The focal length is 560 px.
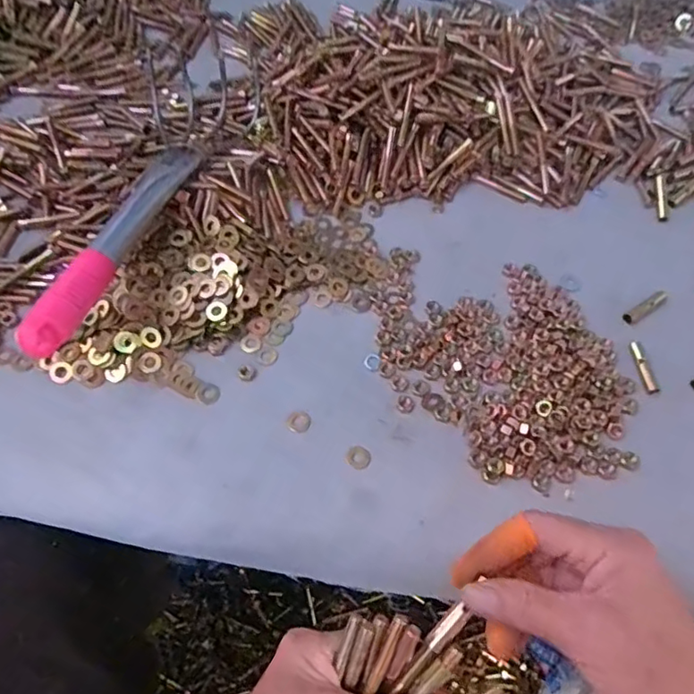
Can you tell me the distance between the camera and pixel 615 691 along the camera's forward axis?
23.1cm

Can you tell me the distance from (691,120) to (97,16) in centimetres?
66.8

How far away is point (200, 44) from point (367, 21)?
0.685ft

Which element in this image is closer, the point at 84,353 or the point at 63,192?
the point at 84,353

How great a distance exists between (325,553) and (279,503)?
0.05 meters

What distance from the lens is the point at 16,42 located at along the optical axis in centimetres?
62.2

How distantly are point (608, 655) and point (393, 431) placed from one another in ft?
0.70

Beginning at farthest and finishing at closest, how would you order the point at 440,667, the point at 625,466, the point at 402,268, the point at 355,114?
1. the point at 355,114
2. the point at 402,268
3. the point at 625,466
4. the point at 440,667

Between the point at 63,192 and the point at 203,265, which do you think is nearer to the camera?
the point at 203,265

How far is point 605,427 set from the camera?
1.357ft

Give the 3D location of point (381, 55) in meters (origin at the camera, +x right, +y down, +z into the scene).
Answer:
(0.033, -0.278, 0.548)

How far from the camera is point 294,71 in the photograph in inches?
22.32

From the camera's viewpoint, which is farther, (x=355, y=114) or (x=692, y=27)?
(x=692, y=27)

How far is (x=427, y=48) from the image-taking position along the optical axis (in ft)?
1.76

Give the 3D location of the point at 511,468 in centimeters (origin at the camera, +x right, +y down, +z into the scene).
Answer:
(11.8, 8.7, 39.4)

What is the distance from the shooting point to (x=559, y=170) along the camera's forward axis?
0.54 meters

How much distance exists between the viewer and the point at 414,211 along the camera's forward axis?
1.776ft

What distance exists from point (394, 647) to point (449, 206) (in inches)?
15.99

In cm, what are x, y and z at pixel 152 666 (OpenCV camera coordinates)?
(-27.1, 44.6, 76.4)

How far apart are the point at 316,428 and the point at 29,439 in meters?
0.22

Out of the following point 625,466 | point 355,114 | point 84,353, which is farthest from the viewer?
point 355,114

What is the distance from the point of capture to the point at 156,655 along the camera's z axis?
2.520 ft

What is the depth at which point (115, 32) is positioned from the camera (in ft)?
2.14
